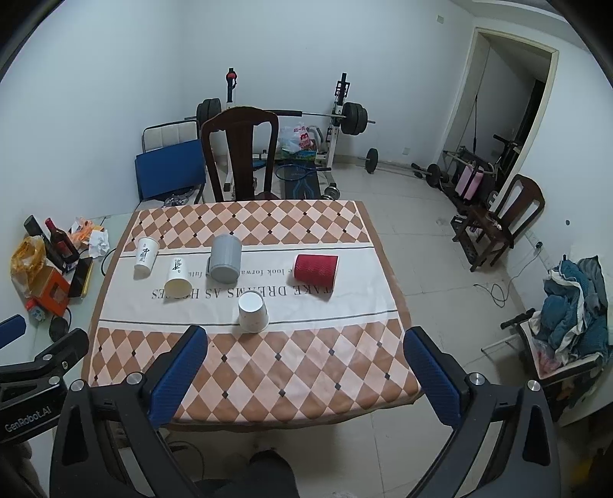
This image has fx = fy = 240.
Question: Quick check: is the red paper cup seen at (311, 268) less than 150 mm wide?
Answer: yep

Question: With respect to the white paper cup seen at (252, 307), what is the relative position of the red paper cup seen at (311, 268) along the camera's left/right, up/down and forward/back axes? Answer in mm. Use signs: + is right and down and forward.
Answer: (126, -77, 110)

